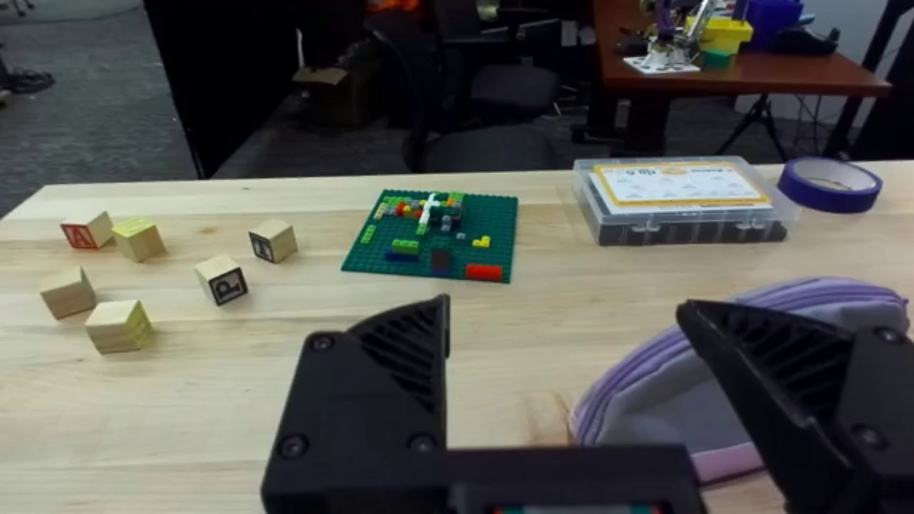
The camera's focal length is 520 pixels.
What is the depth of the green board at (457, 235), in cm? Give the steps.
Real size ≈ 15.7 cm
Edges: (362, 228), (513, 240)
Size in pixels = sqrt((513 - 362)^2 + (240 - 228)^2) = 151 px
Depth = focal length * real size / size in pixels = 520 * 15.7 / 151 = 54.1 cm
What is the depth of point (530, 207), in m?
0.59
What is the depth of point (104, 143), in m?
2.92
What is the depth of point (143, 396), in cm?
37.7
